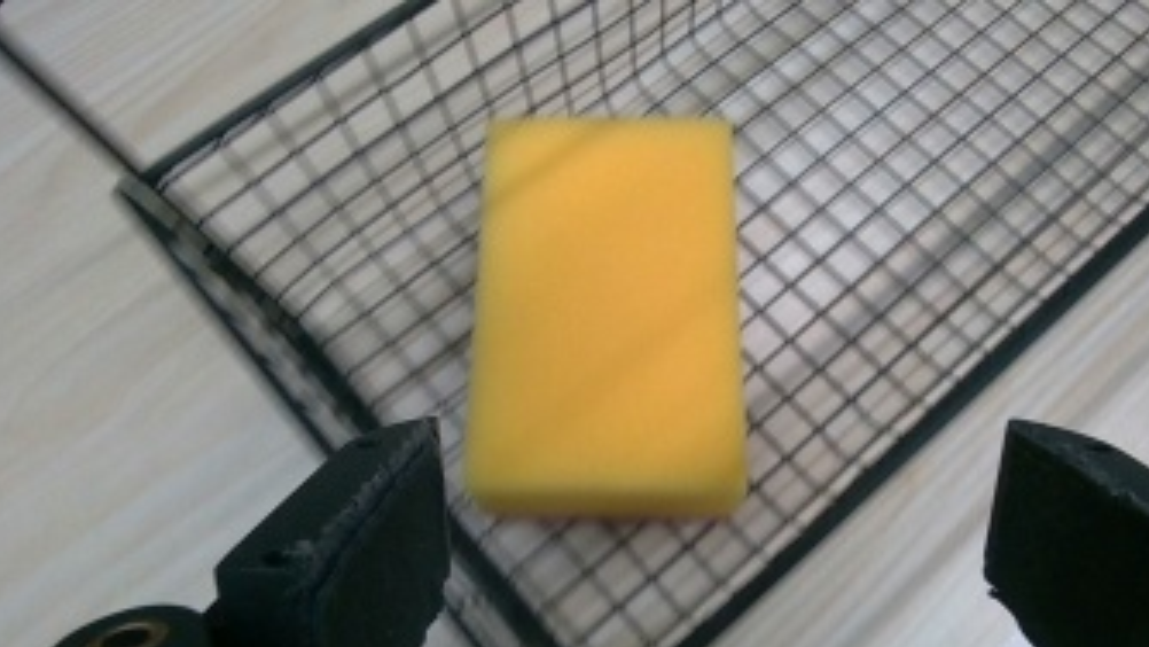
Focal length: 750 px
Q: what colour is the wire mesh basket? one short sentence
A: The wire basket is black.
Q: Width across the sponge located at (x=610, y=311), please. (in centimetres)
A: 6.6
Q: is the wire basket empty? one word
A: No
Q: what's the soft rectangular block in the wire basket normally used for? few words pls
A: Cleaning and wiping surfaces
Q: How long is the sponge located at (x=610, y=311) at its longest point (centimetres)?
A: 10.9
